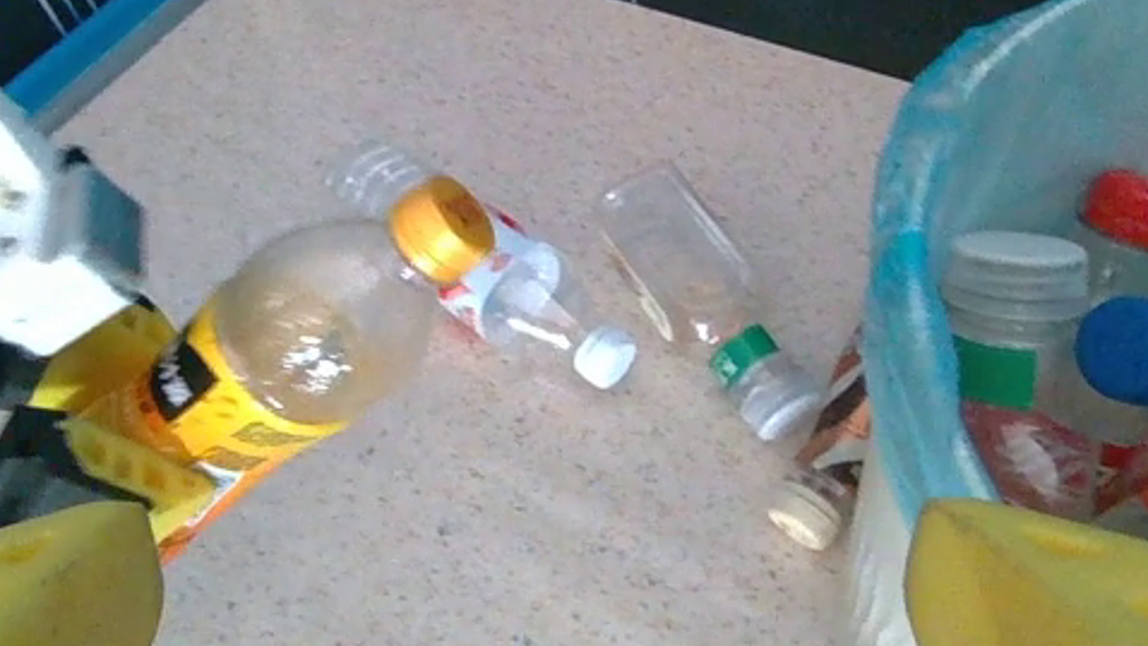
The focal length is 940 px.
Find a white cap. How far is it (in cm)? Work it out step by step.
Pixel: (601, 359)
Opposite edges: (584, 377), (627, 334)
Span in the image = sqrt((627 - 584)^2 + (377 - 334)^2) = 61 px
Physical span: about 3.2 cm
Distance from the camera = focal length * physical span / span in the image = 940 * 3.2 / 61 = 49.3 cm
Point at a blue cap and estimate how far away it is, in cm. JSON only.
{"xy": [1146, 351], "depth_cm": 25.8}
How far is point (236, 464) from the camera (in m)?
0.297
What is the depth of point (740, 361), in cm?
48.5
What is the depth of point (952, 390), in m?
0.191
